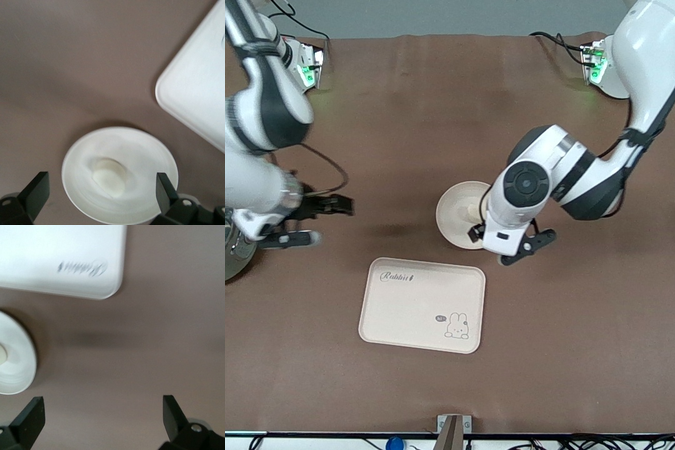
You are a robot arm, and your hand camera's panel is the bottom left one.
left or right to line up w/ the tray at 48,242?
left
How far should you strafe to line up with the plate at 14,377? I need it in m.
left: 0.209
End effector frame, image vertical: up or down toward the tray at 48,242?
up
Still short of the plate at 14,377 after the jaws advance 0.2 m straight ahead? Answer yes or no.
Yes.
